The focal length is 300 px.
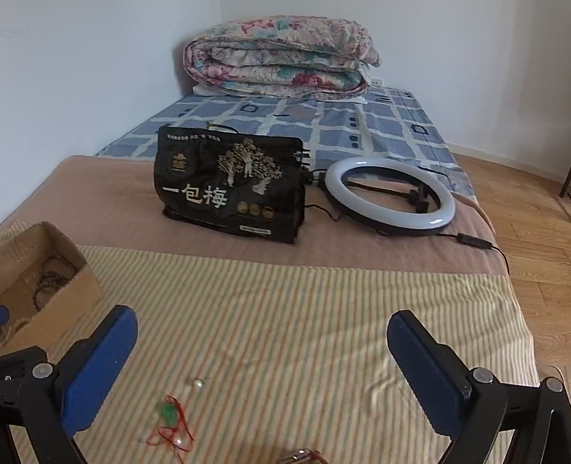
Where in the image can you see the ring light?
[390, 192]

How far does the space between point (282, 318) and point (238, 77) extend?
994mm

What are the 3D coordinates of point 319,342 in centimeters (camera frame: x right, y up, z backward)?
(3.8, -12.1, -31.5)

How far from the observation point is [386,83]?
1.38 metres

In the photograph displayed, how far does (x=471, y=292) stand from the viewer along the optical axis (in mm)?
364

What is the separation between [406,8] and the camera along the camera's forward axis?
109.8 centimetres

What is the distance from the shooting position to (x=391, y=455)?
0.22 metres

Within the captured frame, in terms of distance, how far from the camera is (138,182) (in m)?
0.56

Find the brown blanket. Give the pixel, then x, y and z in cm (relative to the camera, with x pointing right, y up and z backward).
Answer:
[110,192], at (-35.3, 7.7, -53.6)

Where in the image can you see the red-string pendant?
[171, 422]

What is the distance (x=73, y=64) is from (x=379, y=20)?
1344mm

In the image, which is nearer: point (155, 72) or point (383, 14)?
point (155, 72)

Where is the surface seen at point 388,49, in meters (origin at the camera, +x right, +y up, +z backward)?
(0.541, 0.908, -1.265)

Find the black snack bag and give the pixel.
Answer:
[230,188]

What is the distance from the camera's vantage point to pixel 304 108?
0.97 meters

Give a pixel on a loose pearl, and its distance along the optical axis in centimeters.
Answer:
[198, 383], 27.1 centimeters

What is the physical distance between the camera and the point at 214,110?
959mm

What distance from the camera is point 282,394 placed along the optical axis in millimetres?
269

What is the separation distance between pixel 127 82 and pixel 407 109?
103.8cm

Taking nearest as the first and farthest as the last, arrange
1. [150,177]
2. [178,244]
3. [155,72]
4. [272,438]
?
[272,438] → [178,244] → [150,177] → [155,72]

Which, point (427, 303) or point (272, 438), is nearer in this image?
point (272, 438)

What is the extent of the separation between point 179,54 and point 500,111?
1.68 meters
